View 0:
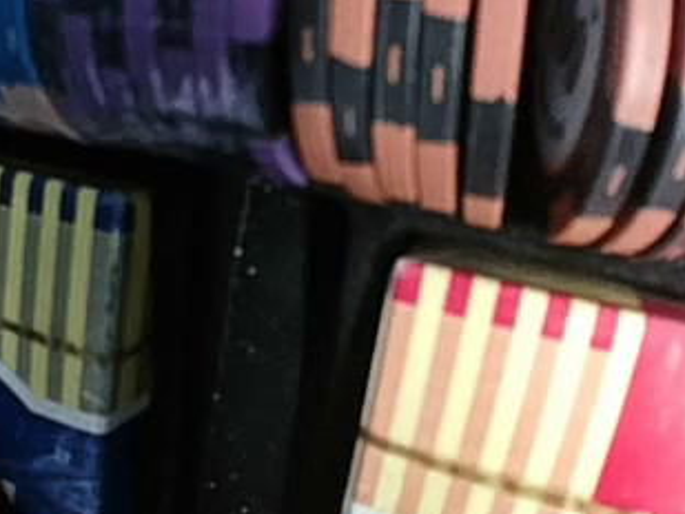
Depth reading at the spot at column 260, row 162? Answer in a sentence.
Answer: The spot at column 260, row 162 has a depth from the camera of 6.8 centimeters.
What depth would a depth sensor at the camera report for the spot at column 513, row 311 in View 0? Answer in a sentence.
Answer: Looking through the camera, the spot at column 513, row 311 in View 0 is about 7.4 centimeters away.
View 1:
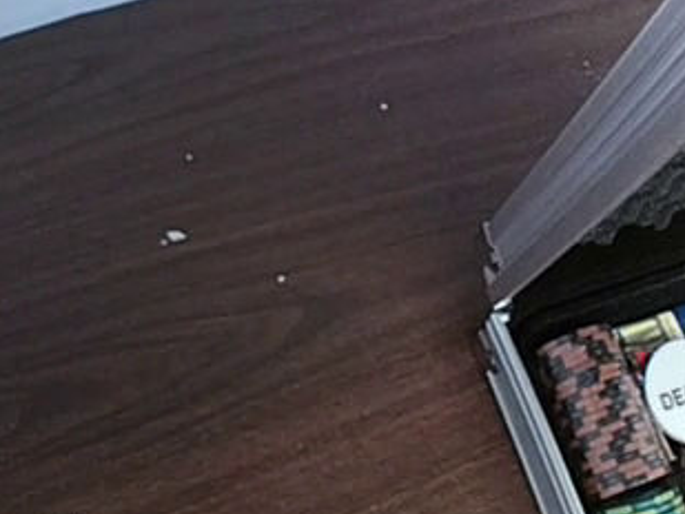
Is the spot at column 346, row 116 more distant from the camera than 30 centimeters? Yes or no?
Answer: Yes.
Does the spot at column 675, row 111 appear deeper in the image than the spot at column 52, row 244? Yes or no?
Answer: No.
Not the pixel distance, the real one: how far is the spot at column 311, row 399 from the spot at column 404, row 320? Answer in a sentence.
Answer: The spot at column 404, row 320 lies at a distance from the spot at column 311, row 399 of about 5.8 centimeters.
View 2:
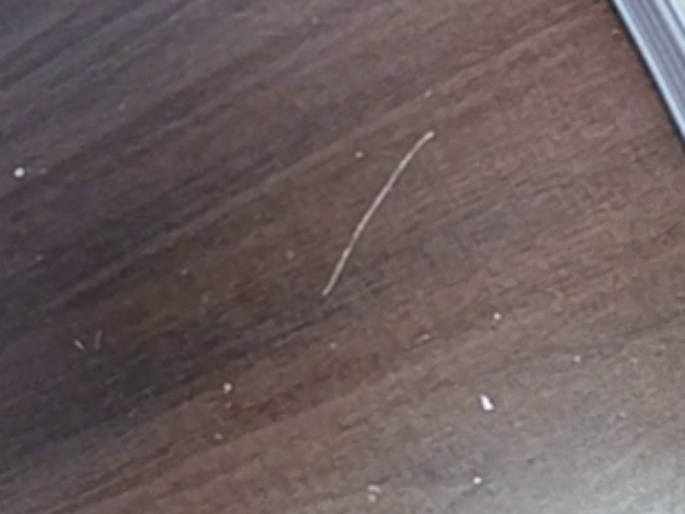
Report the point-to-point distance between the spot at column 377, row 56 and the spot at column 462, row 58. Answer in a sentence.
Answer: The real-world distance between the spot at column 377, row 56 and the spot at column 462, row 58 is approximately 2.5 centimeters.
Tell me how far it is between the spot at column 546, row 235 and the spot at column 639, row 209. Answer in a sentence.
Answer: A straight line from the spot at column 546, row 235 to the spot at column 639, row 209 would be 3.1 centimeters long.
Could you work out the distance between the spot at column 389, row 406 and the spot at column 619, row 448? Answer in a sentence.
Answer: The distance of the spot at column 389, row 406 from the spot at column 619, row 448 is about 6.8 centimeters.
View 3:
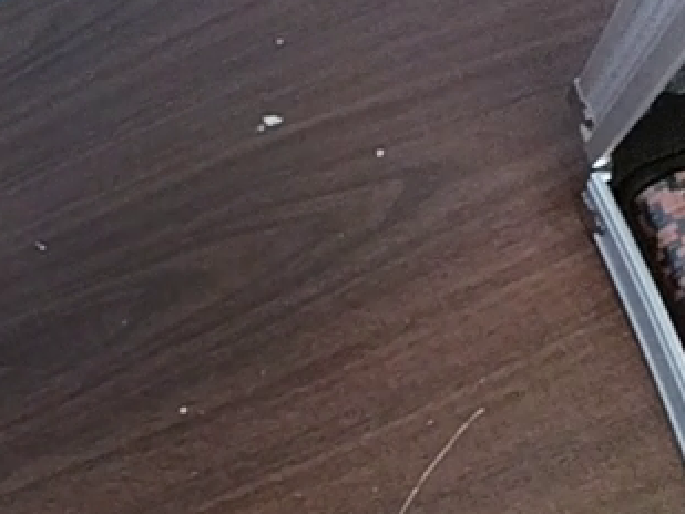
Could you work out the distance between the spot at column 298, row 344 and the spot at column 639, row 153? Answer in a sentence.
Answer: The distance of the spot at column 298, row 344 from the spot at column 639, row 153 is about 16.1 centimeters.
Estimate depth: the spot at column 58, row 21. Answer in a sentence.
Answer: Measured from the camera, the spot at column 58, row 21 is 39.5 centimeters away.
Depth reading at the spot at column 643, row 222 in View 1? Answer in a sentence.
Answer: The image puts the spot at column 643, row 222 in View 1 at a depth of 32.2 centimeters.
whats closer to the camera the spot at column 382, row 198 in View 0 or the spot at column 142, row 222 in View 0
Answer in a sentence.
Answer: The nearer to the camera, of the spot at column 382, row 198 in View 0 and the spot at column 142, row 222 in View 0, is the spot at column 382, row 198 in View 0.
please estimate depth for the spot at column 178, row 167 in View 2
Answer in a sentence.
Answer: The spot at column 178, row 167 in View 2 is at a depth of 21.0 centimeters.
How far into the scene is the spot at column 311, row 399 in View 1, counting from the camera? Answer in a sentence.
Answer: The distance between the camera and the spot at column 311, row 399 in View 1 comes out to 31.8 centimeters.
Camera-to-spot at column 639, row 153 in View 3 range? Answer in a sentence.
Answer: The spot at column 639, row 153 in View 3 lies at roughly 28.5 centimeters from the camera.
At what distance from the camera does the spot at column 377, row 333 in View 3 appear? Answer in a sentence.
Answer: Judging by eye, the spot at column 377, row 333 in View 3 is 31.0 centimeters from the camera.
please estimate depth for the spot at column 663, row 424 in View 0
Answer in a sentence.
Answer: The estimated depth of the spot at column 663, row 424 in View 0 from the camera is 7.1 centimeters.
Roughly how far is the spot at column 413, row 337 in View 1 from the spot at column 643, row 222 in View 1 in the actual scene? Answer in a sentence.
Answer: A straight line from the spot at column 413, row 337 in View 1 to the spot at column 643, row 222 in View 1 would be 11.8 centimeters long.
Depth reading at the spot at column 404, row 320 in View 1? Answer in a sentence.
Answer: The camera depth at the spot at column 404, row 320 in View 1 is 34.3 centimeters.
